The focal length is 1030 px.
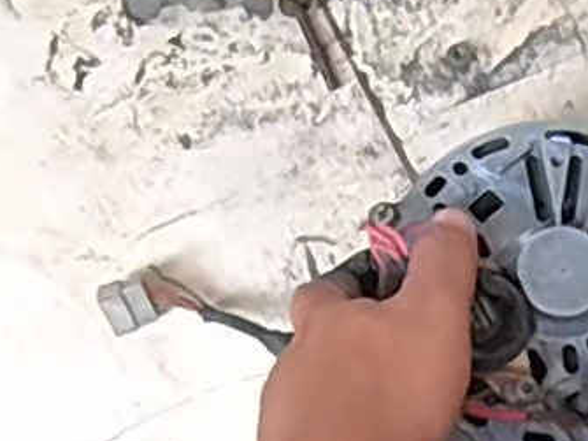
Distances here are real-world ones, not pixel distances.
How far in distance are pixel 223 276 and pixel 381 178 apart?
117mm

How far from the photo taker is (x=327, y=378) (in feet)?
1.038

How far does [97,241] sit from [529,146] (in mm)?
332

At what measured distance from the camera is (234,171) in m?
0.661

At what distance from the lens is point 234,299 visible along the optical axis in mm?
637

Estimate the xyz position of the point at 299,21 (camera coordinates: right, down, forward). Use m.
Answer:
(0.004, -0.130, 0.675)

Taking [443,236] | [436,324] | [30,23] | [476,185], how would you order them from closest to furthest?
[436,324], [443,236], [476,185], [30,23]

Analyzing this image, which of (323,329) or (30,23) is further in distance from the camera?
(30,23)

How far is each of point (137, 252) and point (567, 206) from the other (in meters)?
0.323

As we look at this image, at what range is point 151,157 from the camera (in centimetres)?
66.6

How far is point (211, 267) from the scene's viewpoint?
643mm

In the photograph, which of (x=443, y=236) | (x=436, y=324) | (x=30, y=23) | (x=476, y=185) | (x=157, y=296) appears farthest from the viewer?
(x=30, y=23)

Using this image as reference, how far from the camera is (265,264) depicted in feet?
2.102

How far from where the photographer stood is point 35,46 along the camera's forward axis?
0.692 metres

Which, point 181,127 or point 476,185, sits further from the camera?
point 181,127

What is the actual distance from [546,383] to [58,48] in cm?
43.5

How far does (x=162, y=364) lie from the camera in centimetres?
62.7

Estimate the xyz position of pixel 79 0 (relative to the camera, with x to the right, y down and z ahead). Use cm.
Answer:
(-14.1, -14.6, 70.0)

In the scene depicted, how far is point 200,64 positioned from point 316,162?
10.3 cm

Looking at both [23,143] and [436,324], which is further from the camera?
[23,143]

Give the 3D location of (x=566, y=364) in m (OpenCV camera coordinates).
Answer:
(0.103, 0.054, 0.381)

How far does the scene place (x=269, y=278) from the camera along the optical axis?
2.094 feet

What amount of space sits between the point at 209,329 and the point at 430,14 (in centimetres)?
25.2
